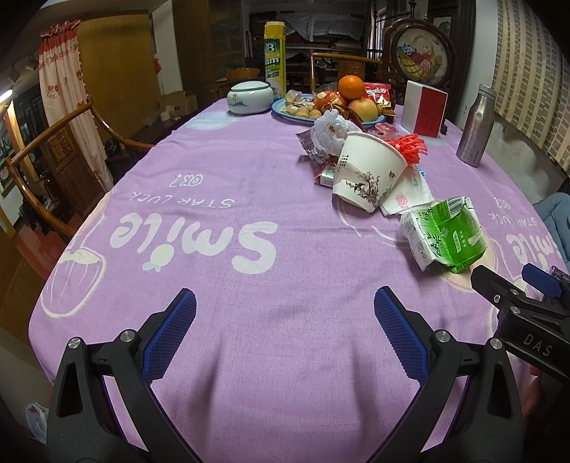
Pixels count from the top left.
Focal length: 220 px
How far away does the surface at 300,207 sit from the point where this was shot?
I'd say 27.2 cm.

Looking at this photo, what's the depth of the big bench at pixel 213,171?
It's 34.1 cm away.

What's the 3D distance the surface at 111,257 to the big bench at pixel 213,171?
About 21.0 cm, straight-line.

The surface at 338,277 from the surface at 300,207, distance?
~10.7 cm

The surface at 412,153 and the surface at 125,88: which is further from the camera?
The surface at 125,88 sits farther back.

